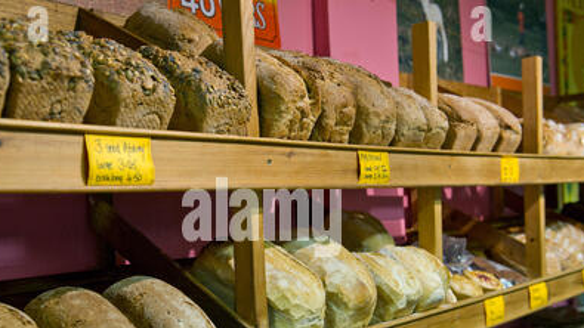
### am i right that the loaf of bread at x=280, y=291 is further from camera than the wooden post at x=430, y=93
No.

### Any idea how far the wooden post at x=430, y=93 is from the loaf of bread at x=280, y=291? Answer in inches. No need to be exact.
26 inches.

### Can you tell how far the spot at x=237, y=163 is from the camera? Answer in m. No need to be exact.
1.43 metres.

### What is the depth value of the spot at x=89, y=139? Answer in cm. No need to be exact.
126 centimetres.

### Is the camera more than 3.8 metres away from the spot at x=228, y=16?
No.

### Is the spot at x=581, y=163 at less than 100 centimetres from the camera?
No.

